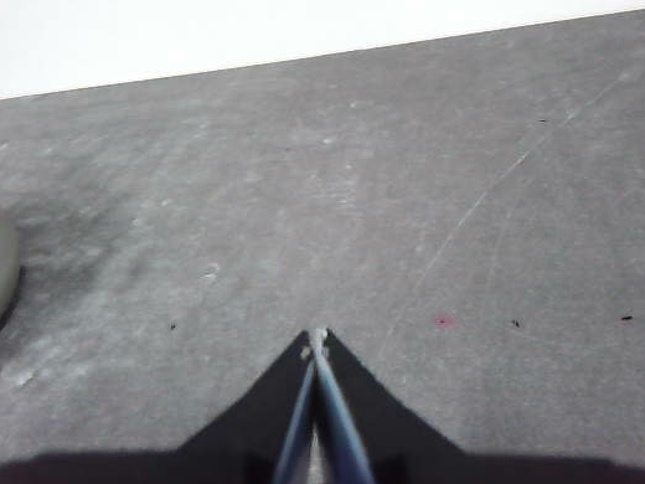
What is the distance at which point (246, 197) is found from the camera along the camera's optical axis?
454 mm

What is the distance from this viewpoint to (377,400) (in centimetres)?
9.4

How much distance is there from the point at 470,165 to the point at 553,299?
16.1cm

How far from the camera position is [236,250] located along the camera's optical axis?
39.3 cm

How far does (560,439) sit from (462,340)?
6.8 centimetres

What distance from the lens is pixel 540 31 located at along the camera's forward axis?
0.670 meters

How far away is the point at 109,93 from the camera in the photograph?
2.539ft

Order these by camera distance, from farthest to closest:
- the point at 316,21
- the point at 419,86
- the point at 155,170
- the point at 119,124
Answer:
1. the point at 316,21
2. the point at 119,124
3. the point at 419,86
4. the point at 155,170

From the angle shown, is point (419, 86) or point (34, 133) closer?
point (419, 86)

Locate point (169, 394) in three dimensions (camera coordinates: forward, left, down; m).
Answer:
(0.292, 0.080, 0.079)

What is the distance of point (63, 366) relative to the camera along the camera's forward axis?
323 millimetres

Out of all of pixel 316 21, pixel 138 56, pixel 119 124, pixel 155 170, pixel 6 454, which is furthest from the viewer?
pixel 138 56

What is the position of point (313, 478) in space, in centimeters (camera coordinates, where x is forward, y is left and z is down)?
(23.6, 0.4, 9.9)

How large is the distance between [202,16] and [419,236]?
538mm

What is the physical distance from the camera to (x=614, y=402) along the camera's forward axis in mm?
243

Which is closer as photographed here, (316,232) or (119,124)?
(316,232)

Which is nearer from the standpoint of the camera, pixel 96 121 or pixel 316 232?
pixel 316 232

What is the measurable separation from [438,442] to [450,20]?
72.3 cm

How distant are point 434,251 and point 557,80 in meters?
0.293

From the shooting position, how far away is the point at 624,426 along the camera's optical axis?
234 millimetres

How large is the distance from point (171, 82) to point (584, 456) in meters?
0.697

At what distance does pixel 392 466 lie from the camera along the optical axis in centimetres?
6.4

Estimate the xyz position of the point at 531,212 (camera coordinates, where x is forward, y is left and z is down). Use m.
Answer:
(0.368, -0.137, -0.019)
